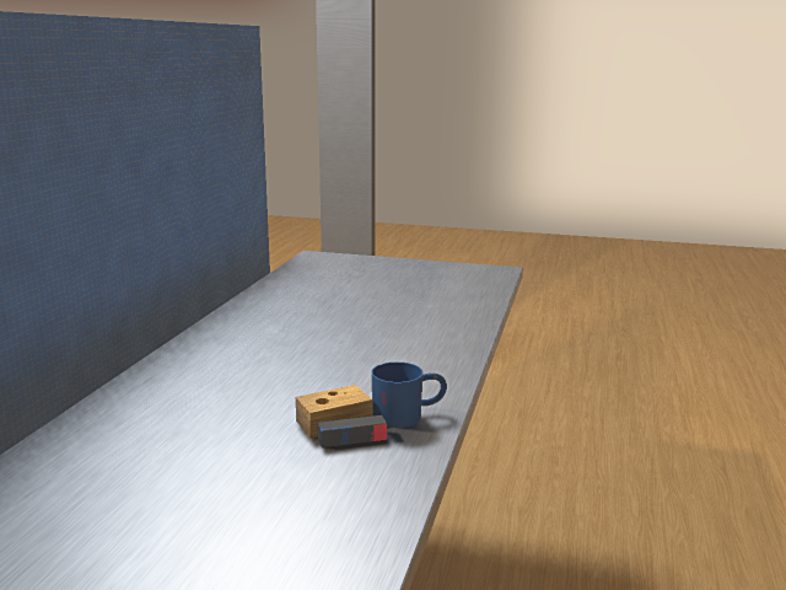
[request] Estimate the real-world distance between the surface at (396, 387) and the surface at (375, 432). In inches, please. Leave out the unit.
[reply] 2.8
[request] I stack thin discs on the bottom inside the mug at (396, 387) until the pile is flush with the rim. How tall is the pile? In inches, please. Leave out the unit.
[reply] 2.5
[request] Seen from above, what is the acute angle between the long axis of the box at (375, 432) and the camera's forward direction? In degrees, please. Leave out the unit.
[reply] 75
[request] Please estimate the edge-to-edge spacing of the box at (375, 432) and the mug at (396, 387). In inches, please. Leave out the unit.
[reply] 0.6
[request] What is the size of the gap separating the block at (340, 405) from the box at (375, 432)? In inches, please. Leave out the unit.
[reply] 0.3
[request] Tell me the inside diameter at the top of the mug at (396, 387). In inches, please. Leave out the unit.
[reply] 2.9
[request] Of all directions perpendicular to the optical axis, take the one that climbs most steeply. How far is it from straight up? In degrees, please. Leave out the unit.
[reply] 18
